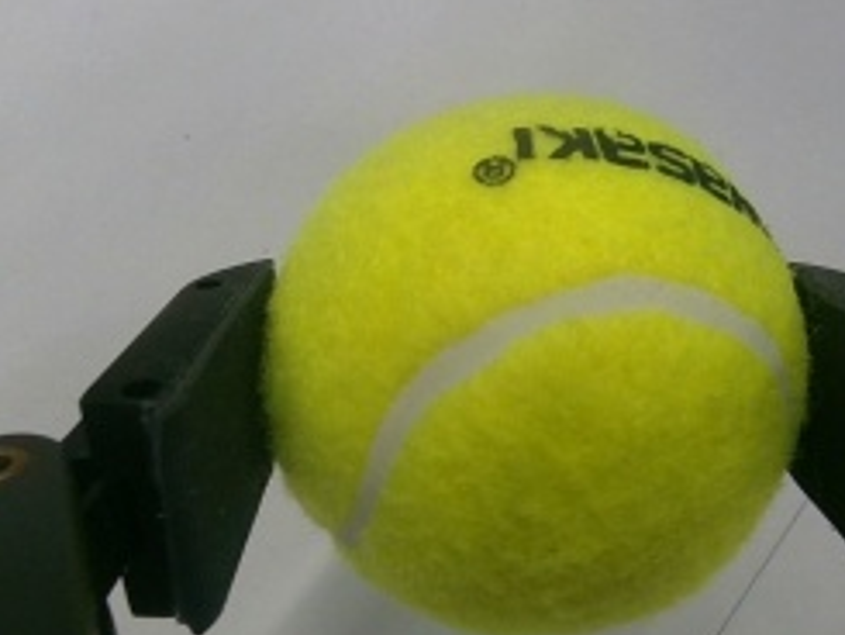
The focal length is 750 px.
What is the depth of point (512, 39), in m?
0.22
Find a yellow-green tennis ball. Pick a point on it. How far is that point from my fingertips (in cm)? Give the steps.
Where the fingertips would meet: pixel (512, 347), depth: about 10.8 cm
Yellow-green tennis ball: pixel (536, 350), depth: about 6.0 cm
Ahead = object depth - fingertip depth = 6.0 - 10.8 = -4.8 cm
Right of the fingertips: about 0.0 cm
Down from the fingertips: about 0.2 cm
Distance = sqrt(ahead^2 + right^2 + down^2) = sqrt((-4.8)^2 + 0.0^2 + 0.2^2) = 4.8 cm
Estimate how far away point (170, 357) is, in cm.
7.8
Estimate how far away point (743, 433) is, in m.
0.07
